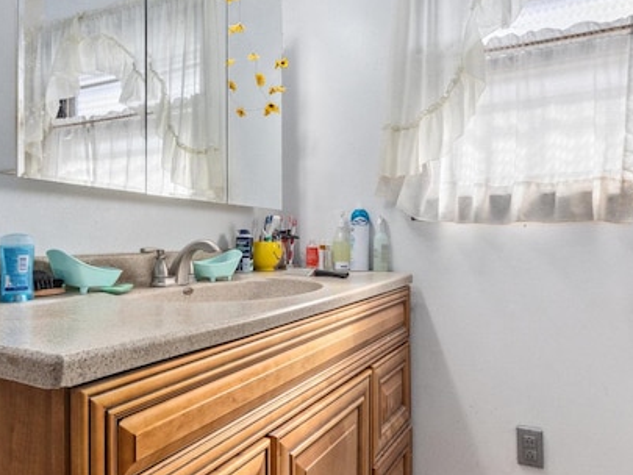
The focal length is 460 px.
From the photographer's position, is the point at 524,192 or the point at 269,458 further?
the point at 524,192

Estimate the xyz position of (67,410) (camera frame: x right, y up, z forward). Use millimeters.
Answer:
(-249, -173, 451)

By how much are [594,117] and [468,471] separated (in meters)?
1.10

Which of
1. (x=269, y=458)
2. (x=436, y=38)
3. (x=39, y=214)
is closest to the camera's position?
(x=269, y=458)

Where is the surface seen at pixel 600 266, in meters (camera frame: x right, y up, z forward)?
(0.79, -0.08, 1.27)

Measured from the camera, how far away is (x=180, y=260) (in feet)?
3.83

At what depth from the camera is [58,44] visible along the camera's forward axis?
0.95 m

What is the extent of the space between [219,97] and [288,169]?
40 centimetres

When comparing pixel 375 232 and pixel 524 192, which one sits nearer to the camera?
pixel 524 192

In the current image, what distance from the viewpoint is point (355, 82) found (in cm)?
163

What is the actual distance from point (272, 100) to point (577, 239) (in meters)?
1.08

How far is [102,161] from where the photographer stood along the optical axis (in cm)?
106

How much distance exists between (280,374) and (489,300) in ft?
2.84

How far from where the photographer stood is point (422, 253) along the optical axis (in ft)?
4.91

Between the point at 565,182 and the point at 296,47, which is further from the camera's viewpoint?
the point at 296,47

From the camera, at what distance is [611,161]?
1189 millimetres

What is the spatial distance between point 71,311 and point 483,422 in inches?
48.0

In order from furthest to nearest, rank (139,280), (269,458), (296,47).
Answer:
(296,47) → (139,280) → (269,458)

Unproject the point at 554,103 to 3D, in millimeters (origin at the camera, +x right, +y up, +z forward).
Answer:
(651, 365, 1271)

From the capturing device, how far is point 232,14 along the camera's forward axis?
1496 millimetres

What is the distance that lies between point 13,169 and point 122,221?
1.00ft

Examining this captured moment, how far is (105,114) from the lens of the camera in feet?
3.48

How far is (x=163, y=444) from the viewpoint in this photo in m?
0.53
